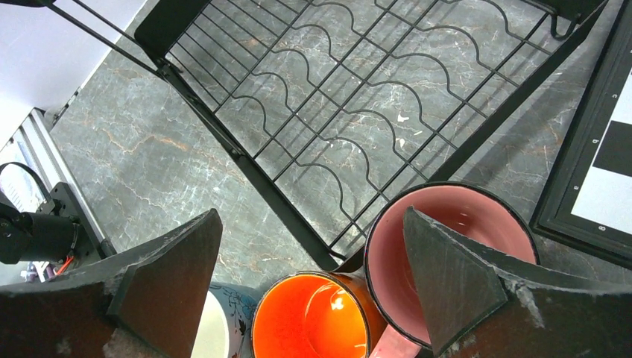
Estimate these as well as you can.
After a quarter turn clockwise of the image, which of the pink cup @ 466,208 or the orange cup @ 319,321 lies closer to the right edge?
the pink cup

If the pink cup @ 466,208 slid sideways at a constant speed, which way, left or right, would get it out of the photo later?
left

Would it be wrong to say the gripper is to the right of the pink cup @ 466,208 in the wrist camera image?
yes

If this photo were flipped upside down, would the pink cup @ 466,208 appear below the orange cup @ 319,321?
yes

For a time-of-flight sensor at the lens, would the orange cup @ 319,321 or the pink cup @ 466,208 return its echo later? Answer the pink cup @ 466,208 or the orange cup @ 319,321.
the orange cup

